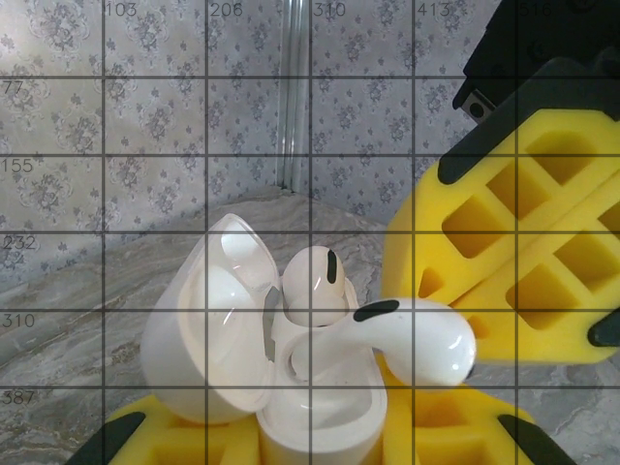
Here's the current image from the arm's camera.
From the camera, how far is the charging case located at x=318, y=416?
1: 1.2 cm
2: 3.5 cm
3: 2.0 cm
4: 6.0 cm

4

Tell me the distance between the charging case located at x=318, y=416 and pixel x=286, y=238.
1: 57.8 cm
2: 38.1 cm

1

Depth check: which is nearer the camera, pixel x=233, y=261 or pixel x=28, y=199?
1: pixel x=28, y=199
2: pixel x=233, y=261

2

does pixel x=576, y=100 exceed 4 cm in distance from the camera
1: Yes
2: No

1

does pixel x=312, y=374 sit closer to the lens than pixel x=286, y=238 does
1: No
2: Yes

2

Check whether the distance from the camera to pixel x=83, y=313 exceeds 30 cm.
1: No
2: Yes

2

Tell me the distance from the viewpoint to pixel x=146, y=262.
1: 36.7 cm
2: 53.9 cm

2

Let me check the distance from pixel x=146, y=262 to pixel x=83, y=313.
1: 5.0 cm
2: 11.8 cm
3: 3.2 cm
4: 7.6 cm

2

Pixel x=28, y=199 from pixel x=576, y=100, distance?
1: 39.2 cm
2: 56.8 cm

2

